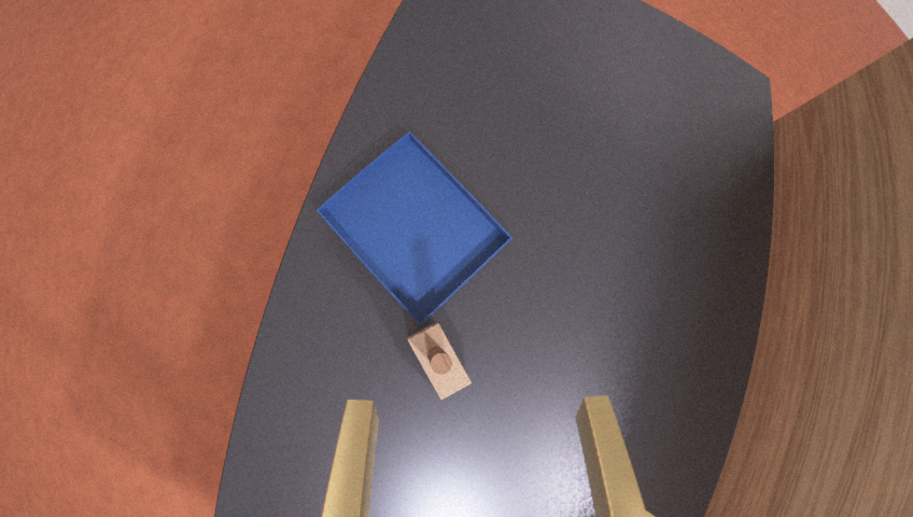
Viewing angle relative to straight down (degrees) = 10 deg
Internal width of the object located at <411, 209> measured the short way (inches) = 4.8 inches
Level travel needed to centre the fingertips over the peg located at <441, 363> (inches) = 0.2 inches
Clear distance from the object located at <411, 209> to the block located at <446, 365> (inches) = 0.2 inches
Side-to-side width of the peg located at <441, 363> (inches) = 0.6 inches
